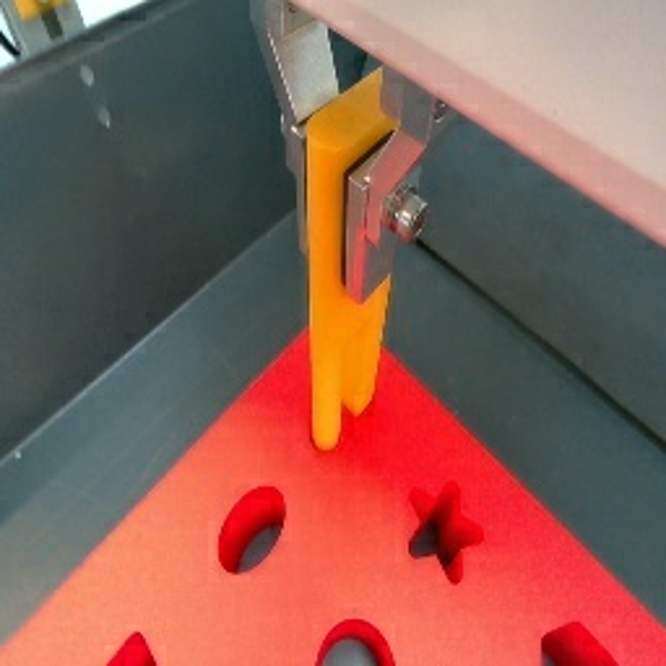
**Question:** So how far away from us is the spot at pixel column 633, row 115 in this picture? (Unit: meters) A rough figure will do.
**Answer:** Roughly 0.06m from the viewpoint.

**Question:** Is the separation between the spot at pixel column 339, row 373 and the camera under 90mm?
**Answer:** No

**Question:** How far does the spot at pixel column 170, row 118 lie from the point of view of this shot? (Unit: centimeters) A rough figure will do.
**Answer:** I'd estimate 28cm.

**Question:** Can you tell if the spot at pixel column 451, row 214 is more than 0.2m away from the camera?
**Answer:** Yes

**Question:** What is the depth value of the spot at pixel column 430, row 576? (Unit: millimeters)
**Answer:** About 188mm.

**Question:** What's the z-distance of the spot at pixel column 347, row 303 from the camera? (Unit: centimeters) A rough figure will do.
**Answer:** It's 16cm away.

